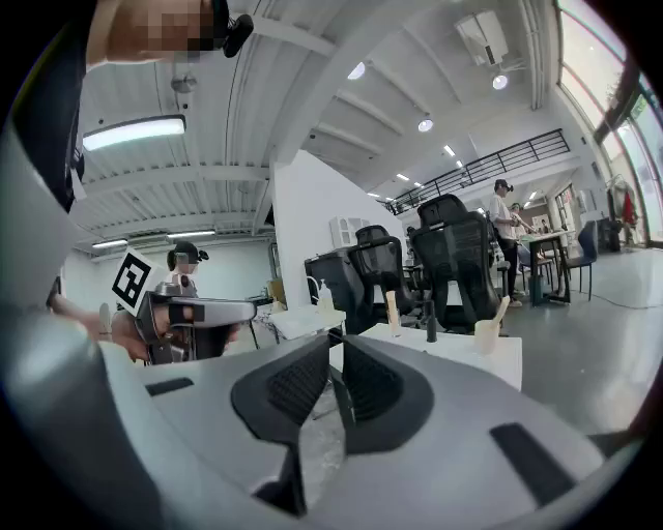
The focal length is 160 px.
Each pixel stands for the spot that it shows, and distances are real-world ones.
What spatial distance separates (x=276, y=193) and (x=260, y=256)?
10.163 feet

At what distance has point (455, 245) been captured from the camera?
2.664ft

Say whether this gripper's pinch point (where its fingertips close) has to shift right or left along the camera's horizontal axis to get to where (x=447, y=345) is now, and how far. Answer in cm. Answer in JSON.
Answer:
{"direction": "right", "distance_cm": 44.1}

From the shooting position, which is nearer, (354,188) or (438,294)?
(438,294)

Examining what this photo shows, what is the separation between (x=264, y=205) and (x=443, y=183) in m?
6.047

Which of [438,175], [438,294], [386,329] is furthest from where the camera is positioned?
[438,175]

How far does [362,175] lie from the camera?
668.5 cm

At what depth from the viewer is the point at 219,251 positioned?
3827 mm

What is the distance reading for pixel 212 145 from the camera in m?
1.393

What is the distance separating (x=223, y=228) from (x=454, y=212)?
4.942m

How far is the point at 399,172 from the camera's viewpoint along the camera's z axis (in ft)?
18.233

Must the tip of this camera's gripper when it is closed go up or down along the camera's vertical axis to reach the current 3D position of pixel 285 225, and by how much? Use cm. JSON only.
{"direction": "up", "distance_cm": 49.5}

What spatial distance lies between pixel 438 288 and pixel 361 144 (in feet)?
20.419

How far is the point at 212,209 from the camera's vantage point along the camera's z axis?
9.521 feet

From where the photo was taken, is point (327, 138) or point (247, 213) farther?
point (327, 138)

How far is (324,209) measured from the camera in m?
3.247

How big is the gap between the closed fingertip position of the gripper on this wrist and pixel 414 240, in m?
1.105

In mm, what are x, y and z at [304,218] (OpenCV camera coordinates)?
(-608, -813, 2890)

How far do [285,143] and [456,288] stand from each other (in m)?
2.104

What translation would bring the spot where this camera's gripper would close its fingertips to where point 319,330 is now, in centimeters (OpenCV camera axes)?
(-10.8, 43.2, 93.4)

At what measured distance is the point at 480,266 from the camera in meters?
0.726

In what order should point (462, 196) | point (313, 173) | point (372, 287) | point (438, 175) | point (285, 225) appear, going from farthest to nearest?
point (438, 175)
point (462, 196)
point (313, 173)
point (285, 225)
point (372, 287)

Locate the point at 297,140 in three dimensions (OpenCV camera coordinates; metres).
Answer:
(-0.430, -1.366, 1.477)

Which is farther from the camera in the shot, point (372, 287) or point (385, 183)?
point (385, 183)

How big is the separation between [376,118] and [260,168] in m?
4.719

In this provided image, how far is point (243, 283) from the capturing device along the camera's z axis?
401.0cm

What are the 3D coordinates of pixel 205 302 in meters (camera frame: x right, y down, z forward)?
(-0.143, 0.045, 0.140)
